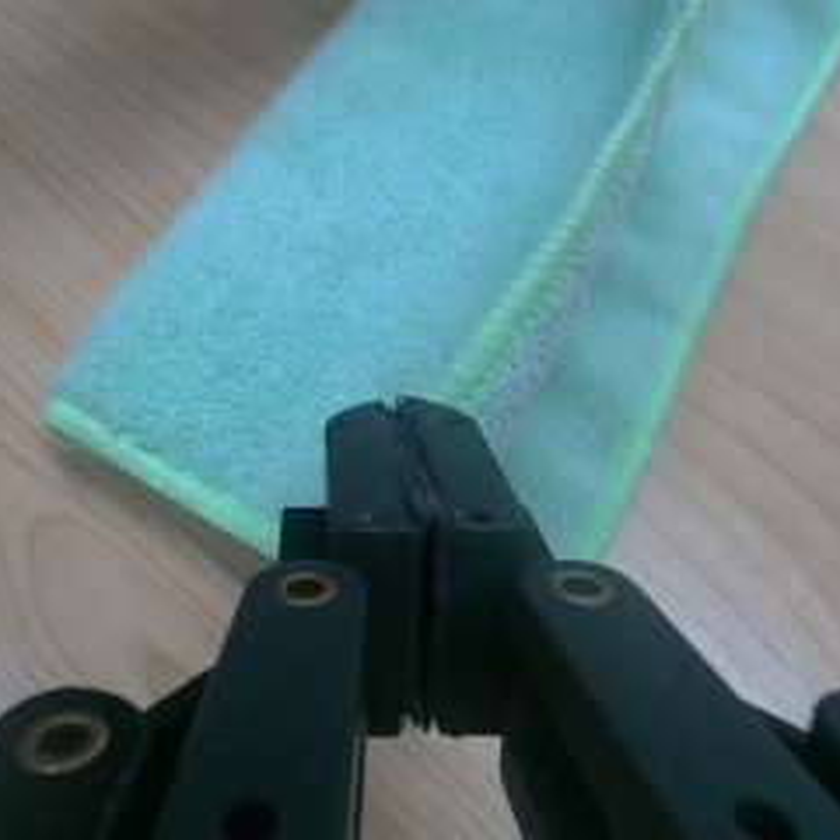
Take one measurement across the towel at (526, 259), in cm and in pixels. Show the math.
True size ≈ 13.3 cm
Edge pixels: (254, 130), (693, 339)
Size in the image = √((693 - 254)² + (339 - 130)²) = 486 px
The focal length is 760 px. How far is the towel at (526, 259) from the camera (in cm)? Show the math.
Distance from the camera = focal length · true size / size in the image = 760 · 13.3 / 486 = 20.8 cm
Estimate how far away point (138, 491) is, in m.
0.17
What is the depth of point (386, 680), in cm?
7.9
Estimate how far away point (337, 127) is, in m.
0.22
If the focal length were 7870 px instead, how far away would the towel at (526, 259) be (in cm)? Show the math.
Distance from the camera = focal length · true size / size in the image = 7870 · 13.3 / 486 = 215.4 cm
